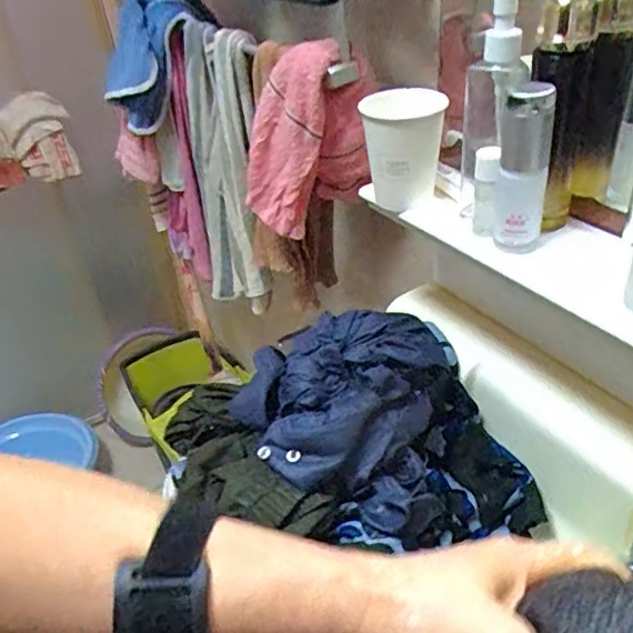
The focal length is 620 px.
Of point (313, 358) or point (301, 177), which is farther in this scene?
point (301, 177)

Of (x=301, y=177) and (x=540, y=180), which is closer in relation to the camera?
(x=540, y=180)

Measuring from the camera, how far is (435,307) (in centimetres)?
74.2

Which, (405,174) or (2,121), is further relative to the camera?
(2,121)

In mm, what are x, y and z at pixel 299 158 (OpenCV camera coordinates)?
(-18, -167, 658)

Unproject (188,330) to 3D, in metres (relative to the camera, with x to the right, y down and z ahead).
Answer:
(-0.370, 0.040, 1.795)

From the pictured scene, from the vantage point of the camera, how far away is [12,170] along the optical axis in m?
1.384

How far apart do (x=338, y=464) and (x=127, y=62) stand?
73.4cm

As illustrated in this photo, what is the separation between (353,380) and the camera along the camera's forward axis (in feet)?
1.804

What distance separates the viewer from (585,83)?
47.3 cm

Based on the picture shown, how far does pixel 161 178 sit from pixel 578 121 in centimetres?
77.0

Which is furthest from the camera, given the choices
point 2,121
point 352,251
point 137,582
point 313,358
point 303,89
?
point 2,121

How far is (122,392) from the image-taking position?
1914 millimetres

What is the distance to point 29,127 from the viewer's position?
1427 mm

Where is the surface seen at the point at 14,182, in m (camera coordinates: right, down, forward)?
(-0.688, -0.306, 1.422)

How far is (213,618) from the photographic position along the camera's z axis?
245 millimetres

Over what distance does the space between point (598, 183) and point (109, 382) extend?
5.450ft

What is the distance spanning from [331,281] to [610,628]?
0.669 meters

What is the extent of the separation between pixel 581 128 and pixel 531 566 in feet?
1.186

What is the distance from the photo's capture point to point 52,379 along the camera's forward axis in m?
1.934

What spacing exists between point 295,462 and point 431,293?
0.304 m

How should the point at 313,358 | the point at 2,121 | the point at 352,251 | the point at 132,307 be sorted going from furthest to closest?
the point at 132,307 > the point at 2,121 > the point at 352,251 > the point at 313,358

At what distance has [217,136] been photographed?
0.904m
